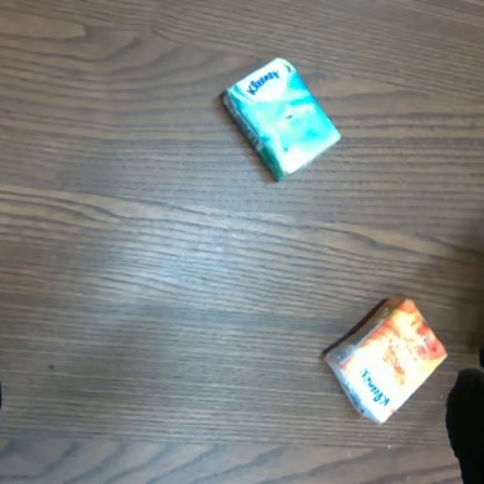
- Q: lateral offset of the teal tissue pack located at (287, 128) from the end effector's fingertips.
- right: 48 millimeters
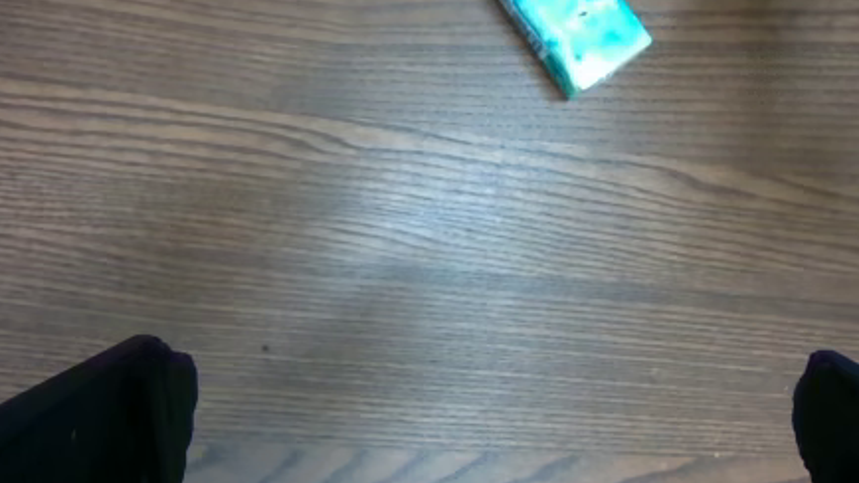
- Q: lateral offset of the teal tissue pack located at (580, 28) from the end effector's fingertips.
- right: 48 millimeters
